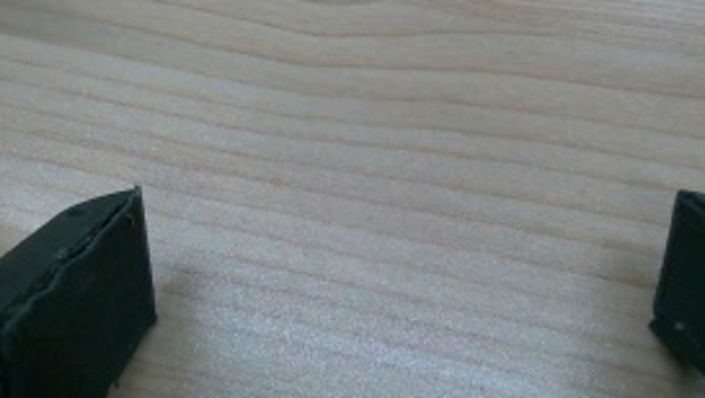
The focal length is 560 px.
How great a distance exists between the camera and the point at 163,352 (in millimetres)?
97

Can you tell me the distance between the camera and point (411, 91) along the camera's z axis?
119mm

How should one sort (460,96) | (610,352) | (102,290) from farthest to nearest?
(460,96) → (610,352) → (102,290)

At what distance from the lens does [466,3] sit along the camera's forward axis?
12.9 centimetres

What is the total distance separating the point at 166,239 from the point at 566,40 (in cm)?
9.6

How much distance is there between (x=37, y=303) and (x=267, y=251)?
0.047 meters

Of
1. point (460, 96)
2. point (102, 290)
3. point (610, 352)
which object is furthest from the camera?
point (460, 96)

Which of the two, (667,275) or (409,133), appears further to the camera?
(409,133)

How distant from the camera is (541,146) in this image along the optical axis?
0.113 metres

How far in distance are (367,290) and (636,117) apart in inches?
2.65

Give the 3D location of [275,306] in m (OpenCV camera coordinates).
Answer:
(-0.014, 0.019, 0.100)

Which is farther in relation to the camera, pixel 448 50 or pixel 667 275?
pixel 448 50

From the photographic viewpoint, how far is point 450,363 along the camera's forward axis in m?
0.096

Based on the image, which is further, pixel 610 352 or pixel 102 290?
pixel 610 352

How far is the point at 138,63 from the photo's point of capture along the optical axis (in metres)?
0.122

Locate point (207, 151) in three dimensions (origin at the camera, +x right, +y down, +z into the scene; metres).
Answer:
(-0.029, -0.010, 0.113)

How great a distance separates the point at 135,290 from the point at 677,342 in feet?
0.276

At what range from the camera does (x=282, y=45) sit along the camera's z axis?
0.408 feet

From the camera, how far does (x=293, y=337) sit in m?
0.098

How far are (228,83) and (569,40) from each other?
7.7 cm

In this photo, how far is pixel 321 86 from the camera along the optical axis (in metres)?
0.120

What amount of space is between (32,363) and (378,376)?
53mm

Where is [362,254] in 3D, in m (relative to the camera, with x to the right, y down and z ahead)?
(0.002, 0.010, 0.104)
